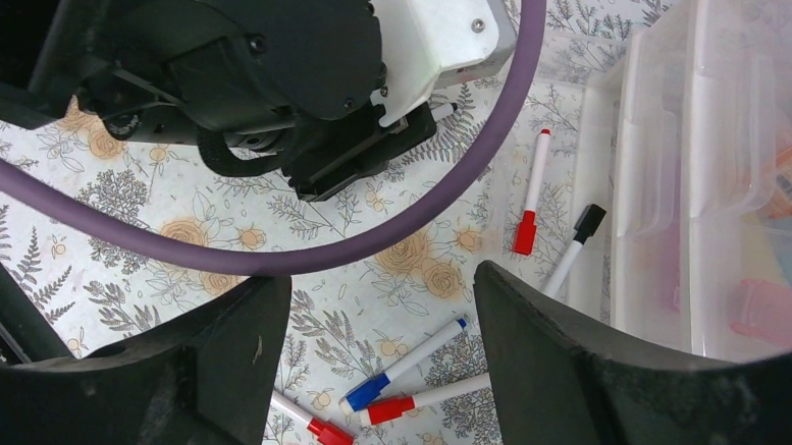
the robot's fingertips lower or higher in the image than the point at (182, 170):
lower
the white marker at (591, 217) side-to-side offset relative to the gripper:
right by 0.163 metres
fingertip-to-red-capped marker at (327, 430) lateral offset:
left by 0.040 metres
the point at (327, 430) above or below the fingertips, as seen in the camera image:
below
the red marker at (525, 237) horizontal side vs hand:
right
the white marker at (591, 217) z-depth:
0.344 metres
